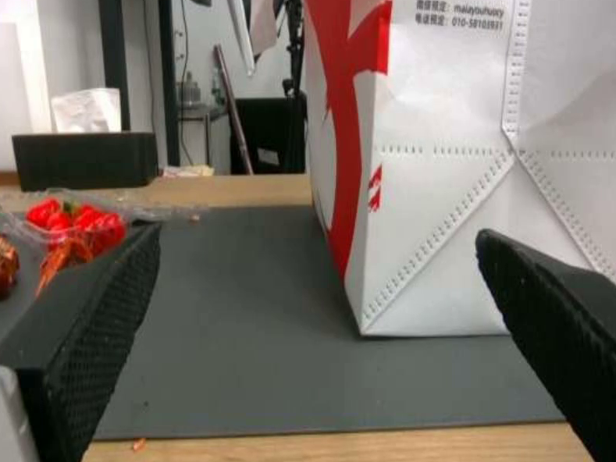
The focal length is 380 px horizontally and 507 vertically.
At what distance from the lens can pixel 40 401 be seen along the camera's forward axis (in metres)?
0.067

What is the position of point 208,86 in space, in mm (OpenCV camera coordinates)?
(-689, -749, 2545)

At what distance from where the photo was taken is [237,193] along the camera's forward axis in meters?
0.656

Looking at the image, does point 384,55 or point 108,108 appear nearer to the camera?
point 384,55

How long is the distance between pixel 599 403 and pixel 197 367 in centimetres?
20.6

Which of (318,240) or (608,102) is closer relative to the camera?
(608,102)

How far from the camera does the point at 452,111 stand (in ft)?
0.758

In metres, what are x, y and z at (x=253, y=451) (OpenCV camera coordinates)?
(-0.027, 0.079, 0.181)

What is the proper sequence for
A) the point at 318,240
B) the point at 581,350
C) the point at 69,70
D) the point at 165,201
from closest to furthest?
the point at 581,350
the point at 318,240
the point at 165,201
the point at 69,70

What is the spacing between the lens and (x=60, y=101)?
68.7cm

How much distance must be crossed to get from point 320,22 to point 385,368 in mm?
219

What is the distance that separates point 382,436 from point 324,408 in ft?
0.106

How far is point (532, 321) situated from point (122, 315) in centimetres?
10.6

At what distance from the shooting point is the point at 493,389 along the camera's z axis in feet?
0.708

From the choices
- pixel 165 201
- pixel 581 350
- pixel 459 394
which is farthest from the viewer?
pixel 165 201

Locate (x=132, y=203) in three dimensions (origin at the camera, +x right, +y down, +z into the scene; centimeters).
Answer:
(-28.8, -3.4, 59.7)

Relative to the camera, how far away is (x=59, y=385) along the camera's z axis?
0.069 meters

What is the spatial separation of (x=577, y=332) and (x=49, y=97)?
915mm

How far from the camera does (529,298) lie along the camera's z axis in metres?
0.102

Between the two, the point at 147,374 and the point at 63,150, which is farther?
the point at 63,150

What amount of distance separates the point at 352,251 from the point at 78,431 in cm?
21.2

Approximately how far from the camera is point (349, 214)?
27.5cm

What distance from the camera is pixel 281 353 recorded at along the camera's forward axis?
24.9 cm
